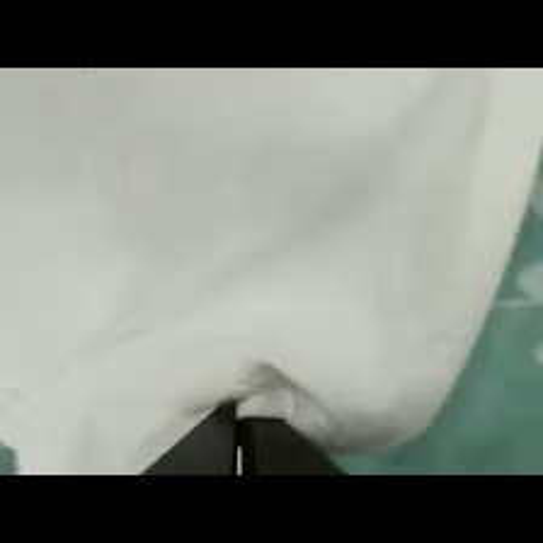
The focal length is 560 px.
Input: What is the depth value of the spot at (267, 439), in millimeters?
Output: 153
